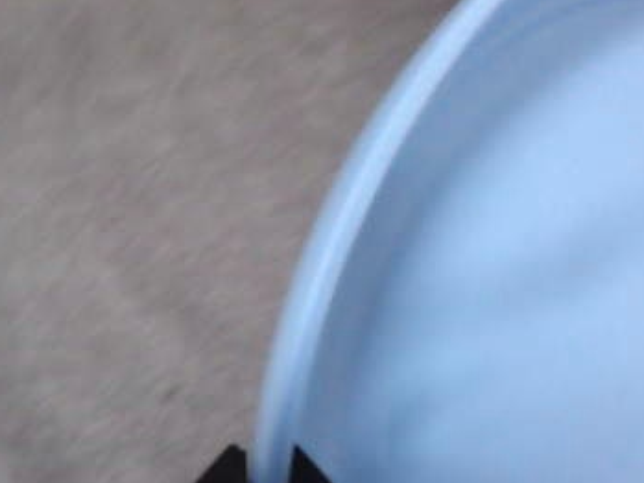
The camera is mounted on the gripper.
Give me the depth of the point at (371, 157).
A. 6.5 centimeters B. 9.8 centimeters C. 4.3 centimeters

B.

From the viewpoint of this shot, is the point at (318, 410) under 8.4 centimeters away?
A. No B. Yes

A.

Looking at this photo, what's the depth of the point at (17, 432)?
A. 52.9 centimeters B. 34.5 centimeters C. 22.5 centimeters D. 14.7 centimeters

C.

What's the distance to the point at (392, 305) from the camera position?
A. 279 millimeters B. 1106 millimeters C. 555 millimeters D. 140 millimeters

D.

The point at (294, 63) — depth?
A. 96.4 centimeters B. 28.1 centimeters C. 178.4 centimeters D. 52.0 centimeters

B.

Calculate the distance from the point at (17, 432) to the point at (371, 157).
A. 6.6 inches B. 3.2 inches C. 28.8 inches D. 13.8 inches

A.

